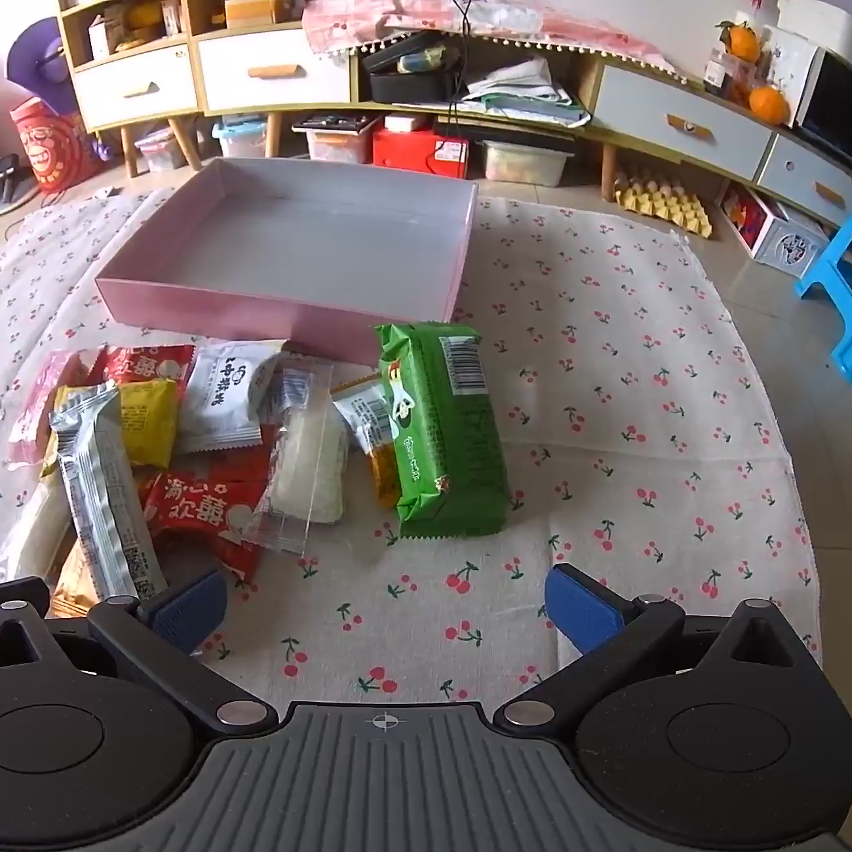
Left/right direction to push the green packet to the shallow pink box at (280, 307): left.
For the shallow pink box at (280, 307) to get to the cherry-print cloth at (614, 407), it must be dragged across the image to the right.
